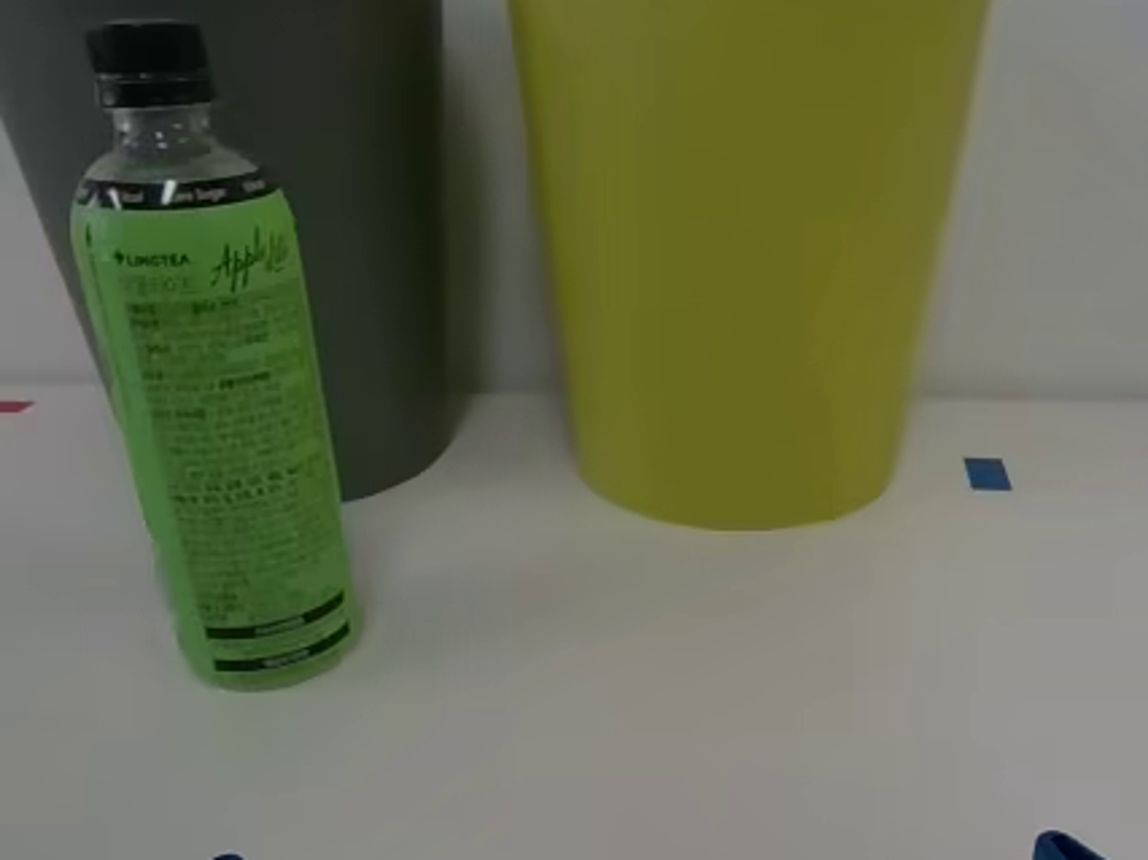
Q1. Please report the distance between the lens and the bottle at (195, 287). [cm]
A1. Approx. 30.1cm.

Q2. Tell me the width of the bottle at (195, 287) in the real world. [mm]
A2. Approx. 61mm.

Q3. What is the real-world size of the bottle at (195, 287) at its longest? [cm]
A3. Approx. 20.5cm.

